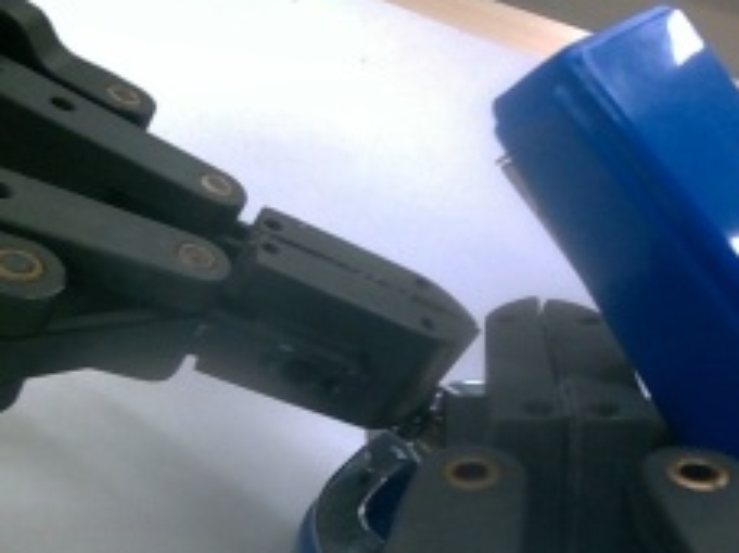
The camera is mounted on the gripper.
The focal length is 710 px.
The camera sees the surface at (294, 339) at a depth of 0.11 metres.
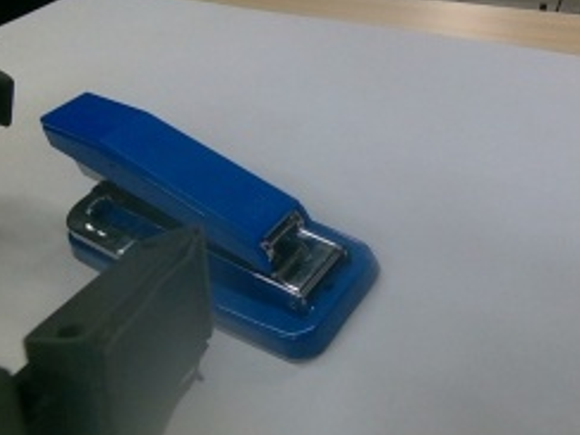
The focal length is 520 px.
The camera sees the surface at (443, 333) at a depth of 0.16 metres.
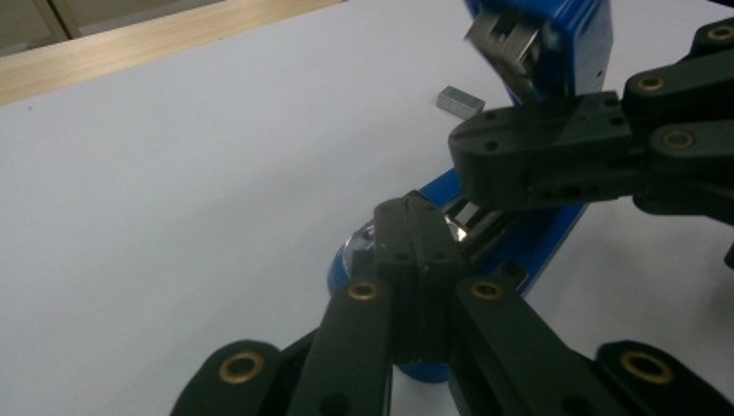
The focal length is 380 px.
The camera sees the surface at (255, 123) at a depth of 0.19 metres.
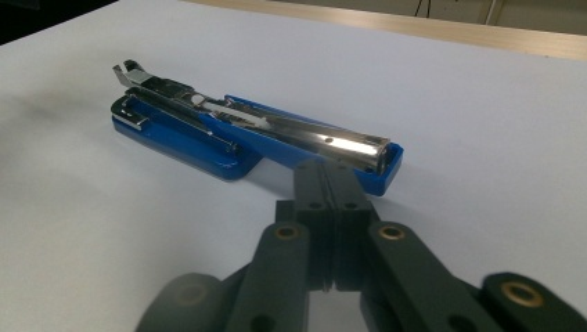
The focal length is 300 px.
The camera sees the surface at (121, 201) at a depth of 0.18 metres.
